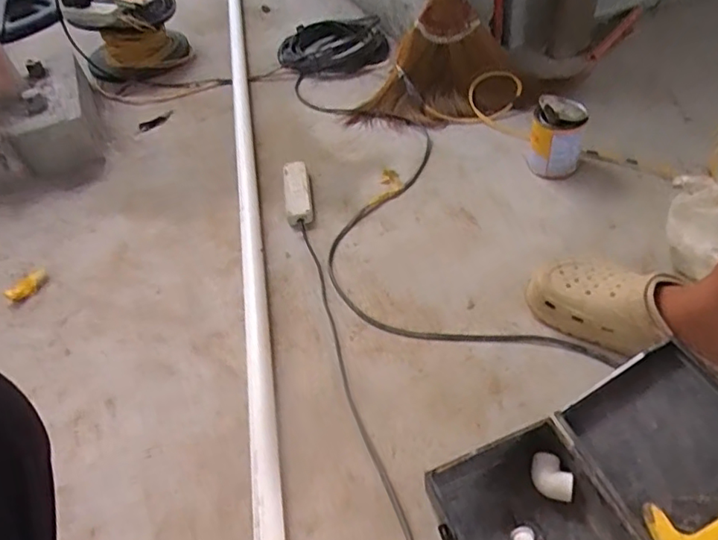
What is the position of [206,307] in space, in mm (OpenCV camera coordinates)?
(-223, 55, 840)

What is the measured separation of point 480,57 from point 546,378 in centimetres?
70.8

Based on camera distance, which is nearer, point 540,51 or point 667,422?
point 667,422

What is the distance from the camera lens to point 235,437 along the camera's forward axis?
676 mm

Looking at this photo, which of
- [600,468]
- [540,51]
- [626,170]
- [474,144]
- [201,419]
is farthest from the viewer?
[540,51]

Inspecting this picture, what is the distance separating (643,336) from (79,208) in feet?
3.08

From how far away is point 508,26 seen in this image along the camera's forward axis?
4.267 feet

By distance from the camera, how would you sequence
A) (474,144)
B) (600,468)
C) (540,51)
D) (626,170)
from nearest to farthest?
(600,468), (626,170), (474,144), (540,51)

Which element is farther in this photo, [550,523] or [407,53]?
[407,53]

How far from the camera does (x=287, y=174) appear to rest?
102.0cm

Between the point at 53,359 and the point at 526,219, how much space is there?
0.74m

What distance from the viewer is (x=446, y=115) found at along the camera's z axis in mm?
1140

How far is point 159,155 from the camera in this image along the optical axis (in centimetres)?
120.7

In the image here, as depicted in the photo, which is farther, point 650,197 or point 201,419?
point 650,197

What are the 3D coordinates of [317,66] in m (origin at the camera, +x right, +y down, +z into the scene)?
(-0.094, -0.462, 1.305)

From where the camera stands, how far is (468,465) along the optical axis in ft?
2.09

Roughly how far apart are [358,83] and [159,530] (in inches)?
38.39

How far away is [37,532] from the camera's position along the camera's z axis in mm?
320

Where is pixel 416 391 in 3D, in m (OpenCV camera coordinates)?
(0.073, 0.153, 0.728)

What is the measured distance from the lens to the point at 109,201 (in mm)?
1052

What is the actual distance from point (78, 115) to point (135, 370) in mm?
618

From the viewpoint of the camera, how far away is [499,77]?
1.16m

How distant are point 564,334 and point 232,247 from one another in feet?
1.70
